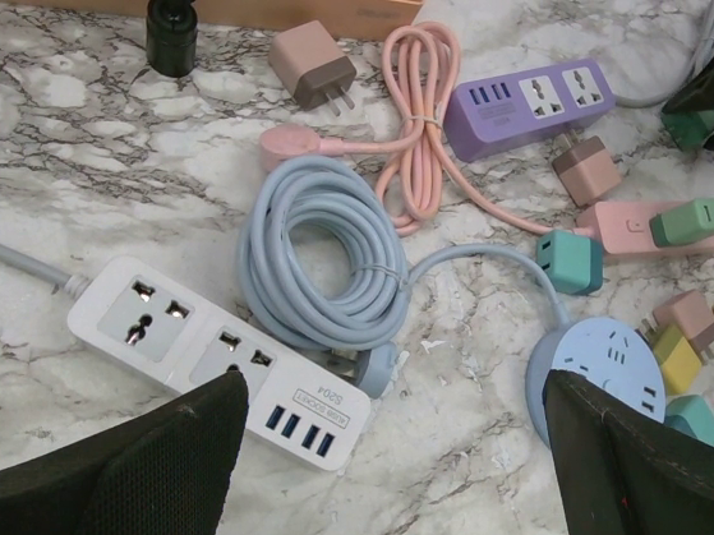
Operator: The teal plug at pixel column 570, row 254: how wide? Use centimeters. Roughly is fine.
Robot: about 5 centimeters
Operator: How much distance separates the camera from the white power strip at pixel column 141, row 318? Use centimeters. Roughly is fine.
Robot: about 28 centimeters
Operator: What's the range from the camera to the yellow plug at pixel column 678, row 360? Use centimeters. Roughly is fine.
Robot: about 44 centimeters
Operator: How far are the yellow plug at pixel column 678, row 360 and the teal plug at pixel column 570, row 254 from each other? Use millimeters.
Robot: about 126 millimeters
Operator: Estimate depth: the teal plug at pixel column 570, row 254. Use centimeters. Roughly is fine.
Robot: about 42 centimeters
